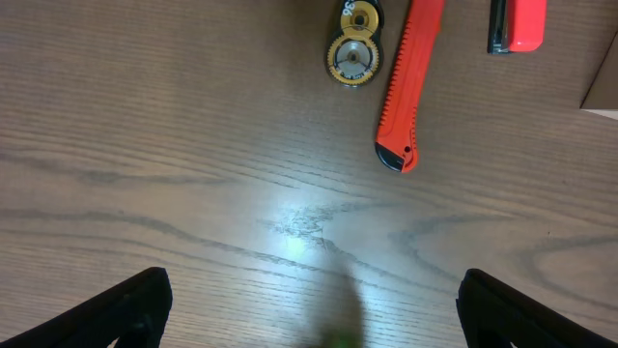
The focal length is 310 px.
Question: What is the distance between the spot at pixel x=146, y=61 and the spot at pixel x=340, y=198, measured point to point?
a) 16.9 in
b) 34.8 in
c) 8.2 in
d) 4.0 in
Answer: c

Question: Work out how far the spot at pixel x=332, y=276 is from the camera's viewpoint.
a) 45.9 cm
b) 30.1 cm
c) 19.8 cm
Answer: b

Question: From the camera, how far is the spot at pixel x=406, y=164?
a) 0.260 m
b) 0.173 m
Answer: a

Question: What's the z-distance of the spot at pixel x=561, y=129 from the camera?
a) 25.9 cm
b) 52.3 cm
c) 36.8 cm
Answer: a

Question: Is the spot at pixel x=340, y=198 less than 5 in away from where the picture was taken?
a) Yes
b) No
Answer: b

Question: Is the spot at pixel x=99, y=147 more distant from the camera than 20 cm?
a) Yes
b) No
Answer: a

